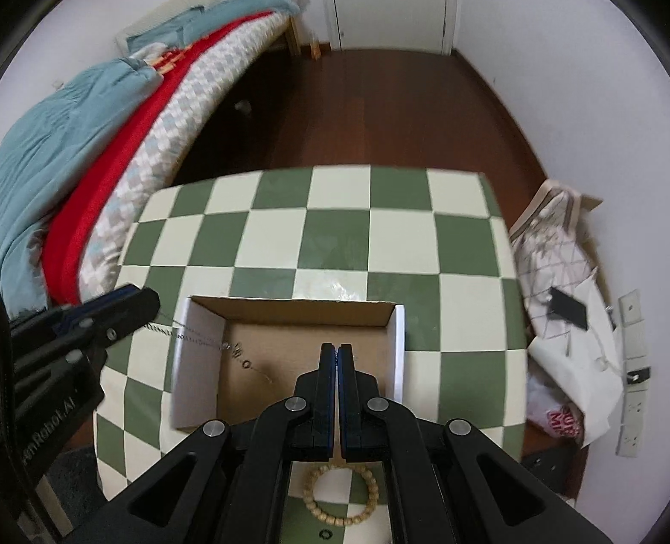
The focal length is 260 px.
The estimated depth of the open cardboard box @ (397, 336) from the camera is 6.8 inches.
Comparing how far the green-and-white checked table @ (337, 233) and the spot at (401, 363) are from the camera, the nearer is the spot at (401, 363).
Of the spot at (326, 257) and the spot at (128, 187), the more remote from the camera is the spot at (128, 187).
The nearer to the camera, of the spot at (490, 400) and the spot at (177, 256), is the spot at (490, 400).
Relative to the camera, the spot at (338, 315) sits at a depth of 8.5 inches.
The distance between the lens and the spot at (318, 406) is 3.1 inches.
